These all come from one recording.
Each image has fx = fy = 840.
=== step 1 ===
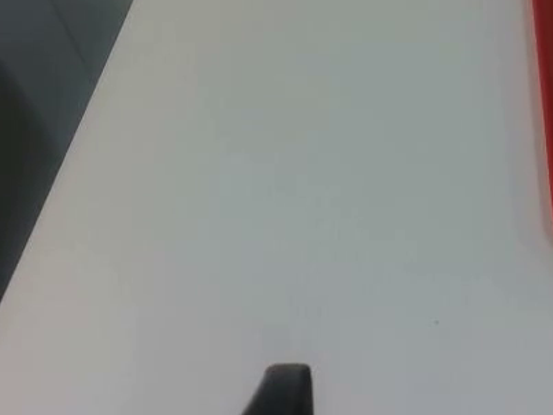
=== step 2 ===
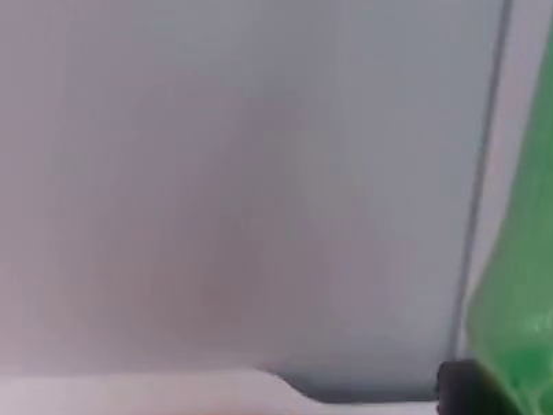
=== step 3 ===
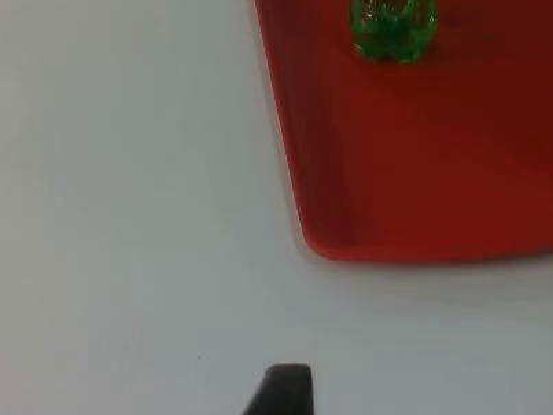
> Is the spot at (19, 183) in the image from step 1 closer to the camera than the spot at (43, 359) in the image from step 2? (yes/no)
No
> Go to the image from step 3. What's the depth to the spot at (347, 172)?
51.2 centimeters
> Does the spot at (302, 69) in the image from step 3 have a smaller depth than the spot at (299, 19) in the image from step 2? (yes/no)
No
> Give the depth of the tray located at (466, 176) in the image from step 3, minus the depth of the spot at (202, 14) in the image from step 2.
15.3 centimeters
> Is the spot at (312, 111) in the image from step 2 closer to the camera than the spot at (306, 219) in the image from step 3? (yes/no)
Yes
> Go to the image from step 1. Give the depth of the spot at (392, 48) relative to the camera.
59.4 centimeters
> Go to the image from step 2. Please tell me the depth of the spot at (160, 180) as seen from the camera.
42.0 centimeters
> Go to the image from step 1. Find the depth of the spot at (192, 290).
49.6 centimeters
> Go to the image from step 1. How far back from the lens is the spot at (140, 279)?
50.8 centimeters
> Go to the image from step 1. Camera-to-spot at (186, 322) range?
48.3 centimeters
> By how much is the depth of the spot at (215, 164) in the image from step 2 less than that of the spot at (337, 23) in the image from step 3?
19.2 centimeters
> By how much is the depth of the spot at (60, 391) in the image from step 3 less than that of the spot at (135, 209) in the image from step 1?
10.1 centimeters
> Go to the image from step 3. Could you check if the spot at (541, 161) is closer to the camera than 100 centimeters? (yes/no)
Yes
